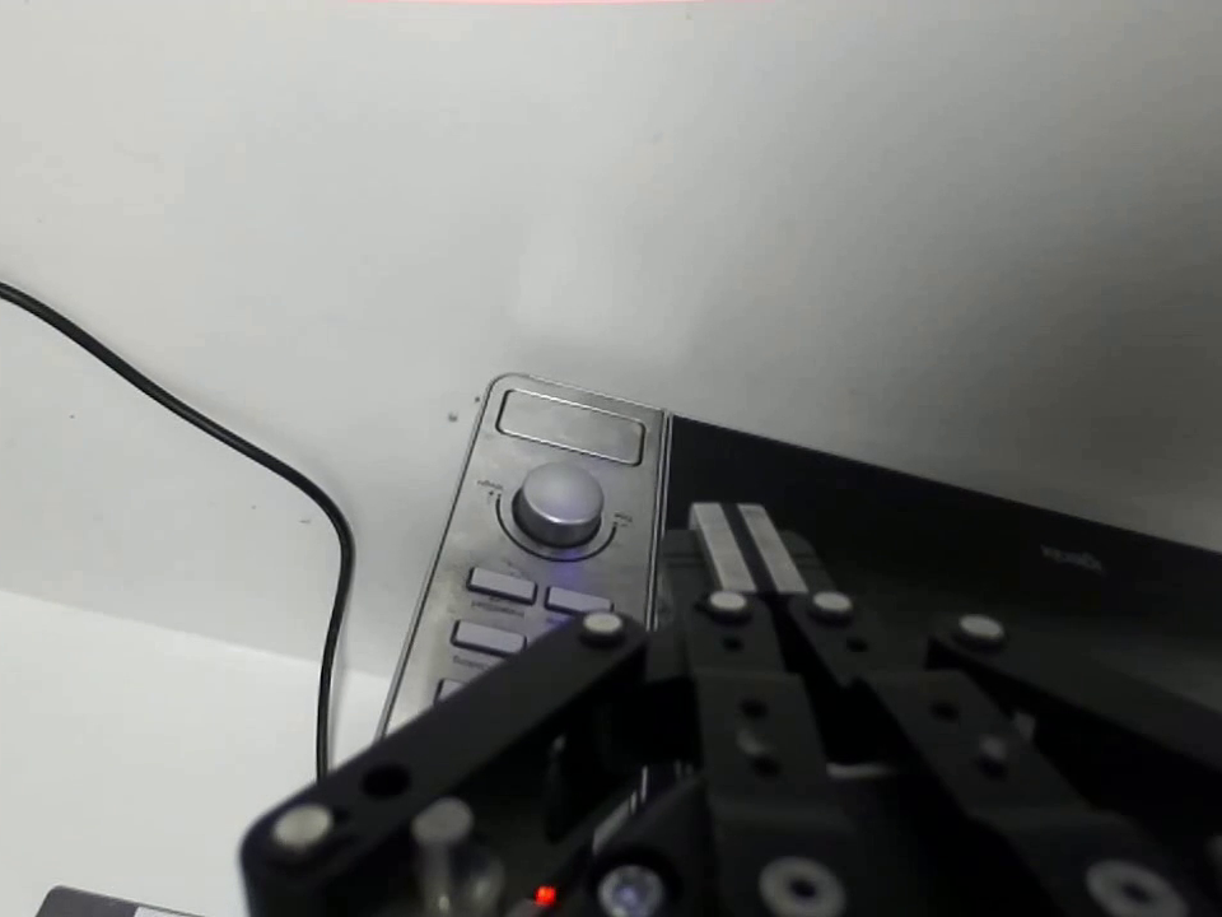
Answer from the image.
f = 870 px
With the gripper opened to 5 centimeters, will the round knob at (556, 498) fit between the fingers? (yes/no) Yes.
